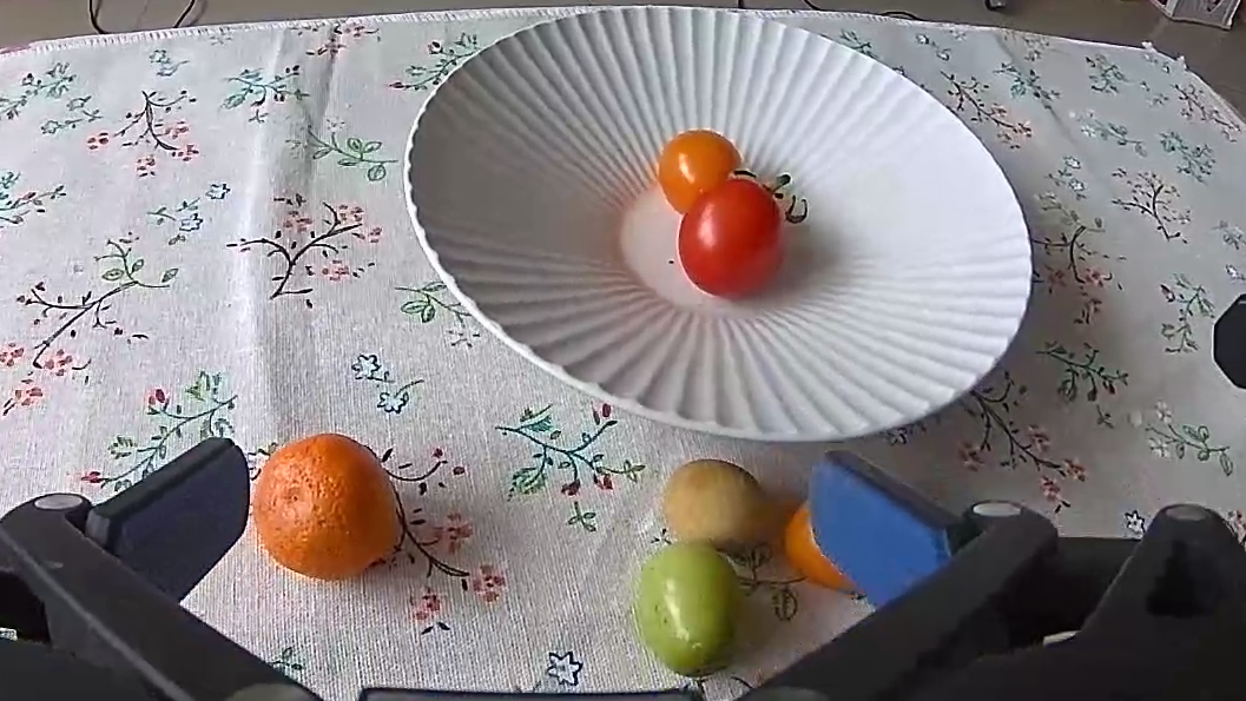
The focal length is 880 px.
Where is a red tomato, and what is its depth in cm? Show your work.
Position in the image: (730, 233)
Endpoints: (730, 178), (730, 297)
Apparent size = 297 - 178 = 119 px
True size ≈ 3.8 cm
Depth = focal length · true size / apparent size = 880 · 3.8 / 119 = 28.1 cm
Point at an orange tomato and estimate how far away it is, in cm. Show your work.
Position in the image: (697, 159)
Endpoints: (662, 189), (724, 138)
Apparent size = √((724 - 662)² + (189 - 138)²) = 80 px
True size ≈ 2.8 cm
Depth = focal length · true size / apparent size = 880 · 2.8 / 80 = 30.8 cm
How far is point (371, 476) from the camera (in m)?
0.208
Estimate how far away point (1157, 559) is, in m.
0.069
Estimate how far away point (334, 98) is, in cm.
36.3
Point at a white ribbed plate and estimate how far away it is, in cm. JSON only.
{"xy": [894, 302], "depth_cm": 26.6}
